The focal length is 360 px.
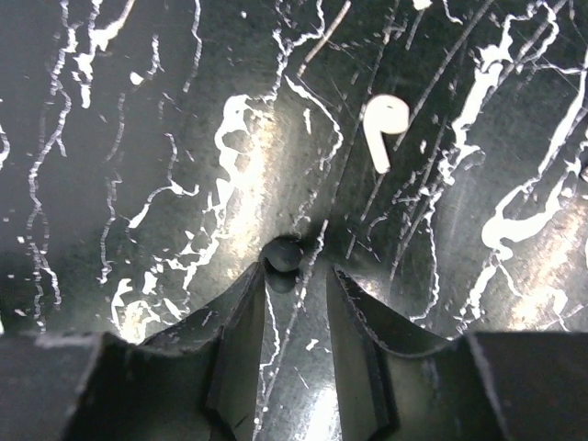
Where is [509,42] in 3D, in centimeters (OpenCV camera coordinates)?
(8.2, -7.0, 13.8)

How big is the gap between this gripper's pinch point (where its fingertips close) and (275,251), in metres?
0.027

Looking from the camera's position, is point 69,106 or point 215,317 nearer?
point 215,317

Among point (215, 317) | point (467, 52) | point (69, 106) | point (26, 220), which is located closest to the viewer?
point (215, 317)

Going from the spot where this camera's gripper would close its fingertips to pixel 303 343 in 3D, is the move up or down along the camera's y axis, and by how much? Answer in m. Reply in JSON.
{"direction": "down", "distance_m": 0.044}

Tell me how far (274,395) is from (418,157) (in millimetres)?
152

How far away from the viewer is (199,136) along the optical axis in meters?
0.178

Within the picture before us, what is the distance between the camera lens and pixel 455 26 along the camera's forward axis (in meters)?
0.141

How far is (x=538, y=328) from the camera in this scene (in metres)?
0.161

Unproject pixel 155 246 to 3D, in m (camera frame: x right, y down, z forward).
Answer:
(-0.079, 0.012, 0.201)

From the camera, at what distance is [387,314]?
0.090 metres

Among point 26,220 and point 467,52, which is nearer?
point 467,52

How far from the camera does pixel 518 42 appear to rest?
137mm

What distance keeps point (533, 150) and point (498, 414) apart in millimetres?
147

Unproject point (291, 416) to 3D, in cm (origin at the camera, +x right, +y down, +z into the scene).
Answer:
(-0.3, 11.1, 20.7)

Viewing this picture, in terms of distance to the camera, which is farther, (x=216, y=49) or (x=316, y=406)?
(x=316, y=406)

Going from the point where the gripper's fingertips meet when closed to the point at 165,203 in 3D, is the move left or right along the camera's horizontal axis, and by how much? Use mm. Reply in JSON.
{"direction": "left", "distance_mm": 69}

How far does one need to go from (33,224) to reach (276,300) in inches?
6.28

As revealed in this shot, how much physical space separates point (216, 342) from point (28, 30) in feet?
0.693

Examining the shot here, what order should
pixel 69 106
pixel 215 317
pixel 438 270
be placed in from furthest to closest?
1. pixel 69 106
2. pixel 438 270
3. pixel 215 317

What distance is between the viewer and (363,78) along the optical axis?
15.4 centimetres

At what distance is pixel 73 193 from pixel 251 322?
6.34 inches

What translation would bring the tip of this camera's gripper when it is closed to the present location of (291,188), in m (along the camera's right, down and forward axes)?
(-0.001, -0.036, 0.024)

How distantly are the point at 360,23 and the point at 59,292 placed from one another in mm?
234

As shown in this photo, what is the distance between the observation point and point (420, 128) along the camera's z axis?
153 mm

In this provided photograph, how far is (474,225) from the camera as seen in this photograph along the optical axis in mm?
157

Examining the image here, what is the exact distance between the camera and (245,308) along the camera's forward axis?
0.097m
